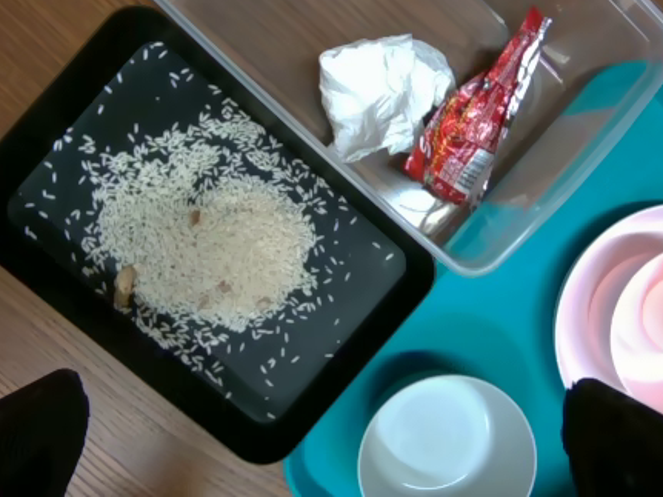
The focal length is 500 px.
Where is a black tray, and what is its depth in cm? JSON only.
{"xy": [3, 188], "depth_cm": 33.8}
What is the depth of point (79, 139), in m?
0.349
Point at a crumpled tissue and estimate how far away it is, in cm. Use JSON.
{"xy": [373, 90], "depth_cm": 31.7}
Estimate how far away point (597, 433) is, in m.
0.085
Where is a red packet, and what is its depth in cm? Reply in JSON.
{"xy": [480, 119], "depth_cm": 33.9}
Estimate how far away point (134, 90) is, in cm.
35.0
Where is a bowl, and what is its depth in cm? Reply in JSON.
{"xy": [446, 439], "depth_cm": 37.1}
